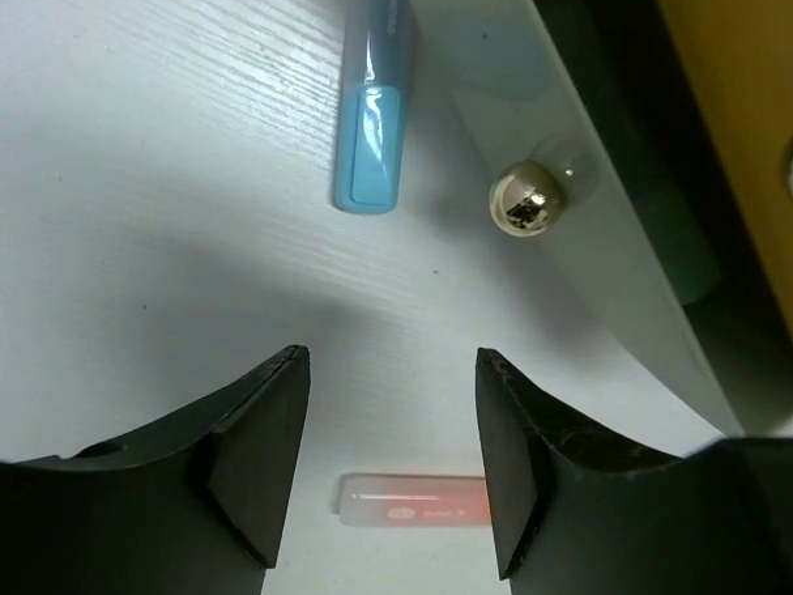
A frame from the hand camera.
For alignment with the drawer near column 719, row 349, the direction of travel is right.
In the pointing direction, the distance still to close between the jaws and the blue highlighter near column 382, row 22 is 4 in.
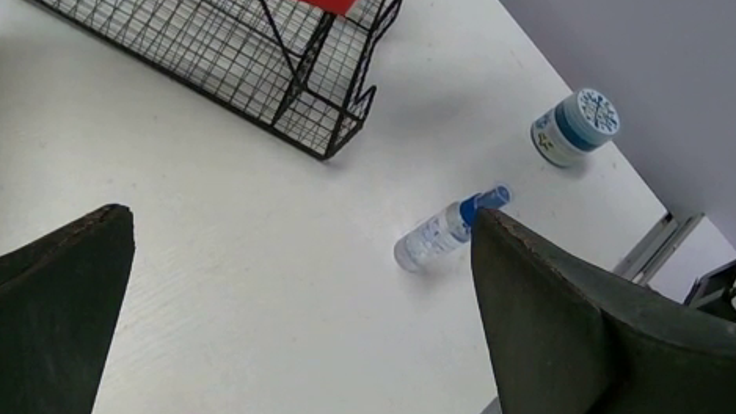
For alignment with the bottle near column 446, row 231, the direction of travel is right.
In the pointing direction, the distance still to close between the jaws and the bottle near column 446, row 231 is 7 in.
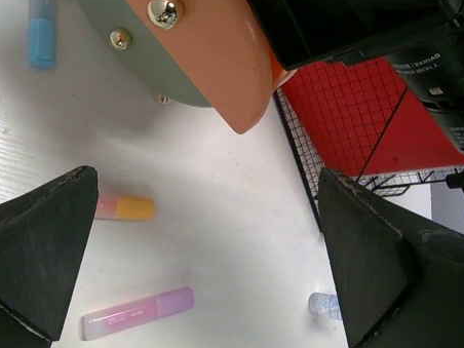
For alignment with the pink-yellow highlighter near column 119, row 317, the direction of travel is left.
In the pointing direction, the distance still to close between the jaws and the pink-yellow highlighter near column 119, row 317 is 1 in.
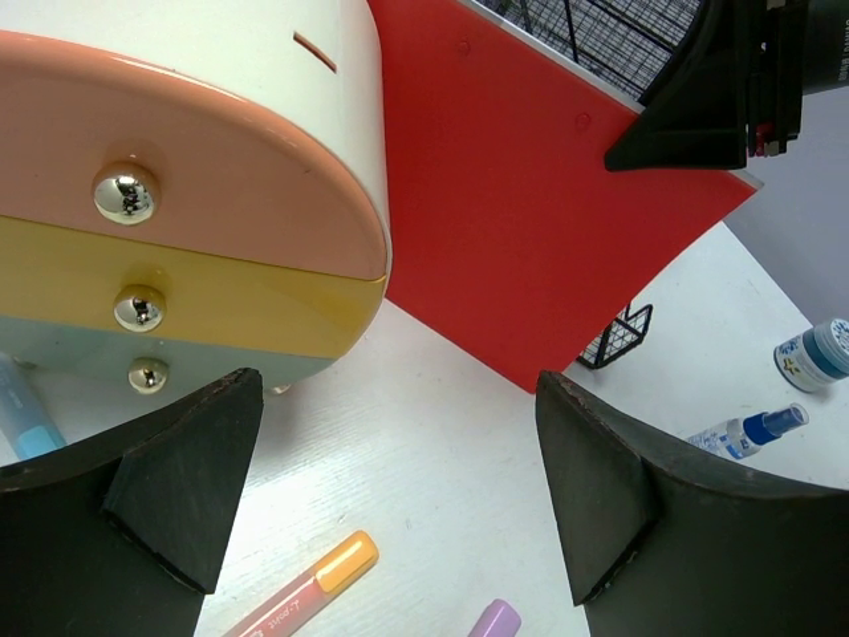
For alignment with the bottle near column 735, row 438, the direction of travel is right.
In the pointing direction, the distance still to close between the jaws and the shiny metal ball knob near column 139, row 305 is 3 in.
